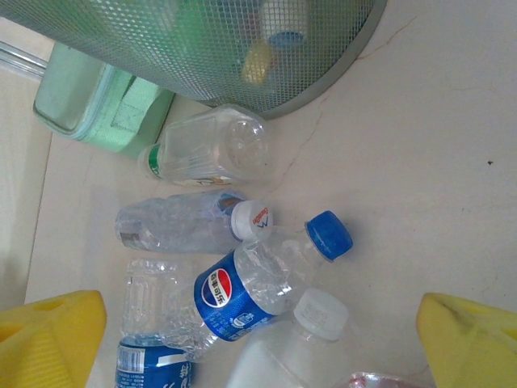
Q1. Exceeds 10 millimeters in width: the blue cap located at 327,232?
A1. yep

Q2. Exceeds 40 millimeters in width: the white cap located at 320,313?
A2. nope

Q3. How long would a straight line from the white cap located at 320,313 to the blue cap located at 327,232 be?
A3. around 4.9 centimeters

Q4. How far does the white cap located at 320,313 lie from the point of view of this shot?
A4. around 18.8 centimeters

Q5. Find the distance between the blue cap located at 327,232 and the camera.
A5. around 20.4 centimeters

